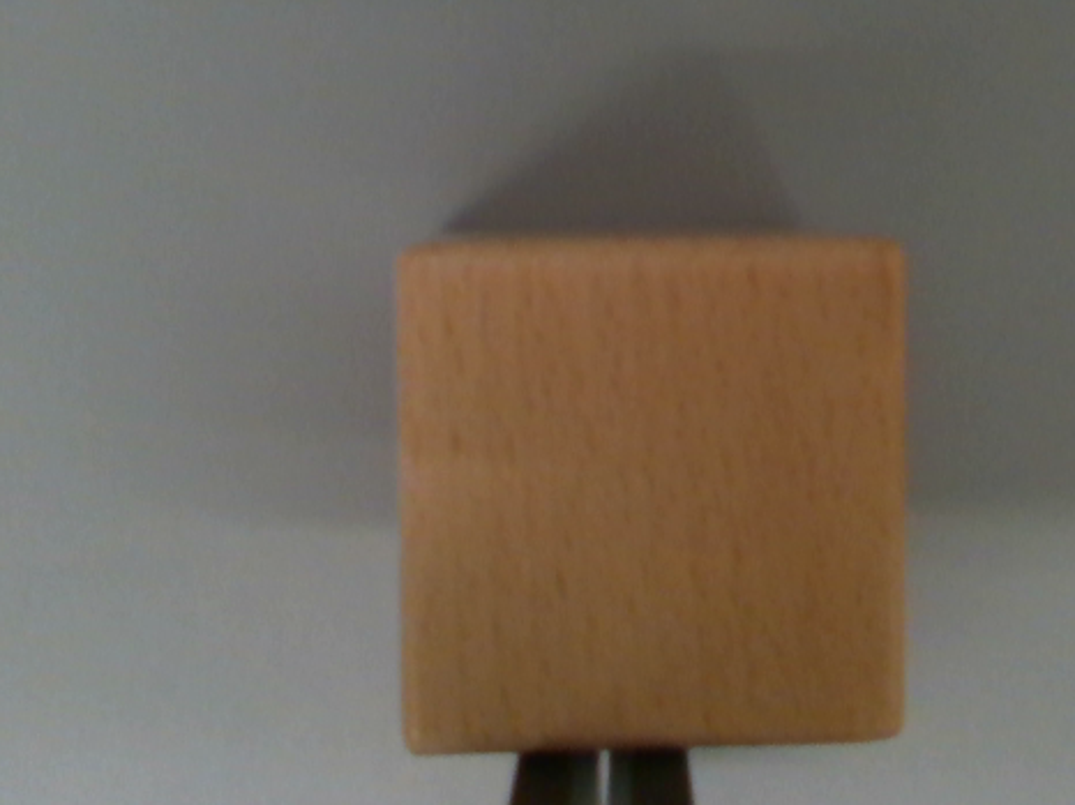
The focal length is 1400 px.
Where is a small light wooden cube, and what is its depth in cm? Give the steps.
Pixel: (653, 425)
Opposite edges: (650, 239), (654, 744)
Apparent size = √((654 − 650)² + (744 − 239)²) = 505 px
Physical size ≈ 4.3 cm
Depth = focal length × physical size ÷ apparent size = 1400 × 4.3 ÷ 505 = 11.9 cm
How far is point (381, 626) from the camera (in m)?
0.160
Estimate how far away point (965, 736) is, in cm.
16.5
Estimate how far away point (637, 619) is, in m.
0.119
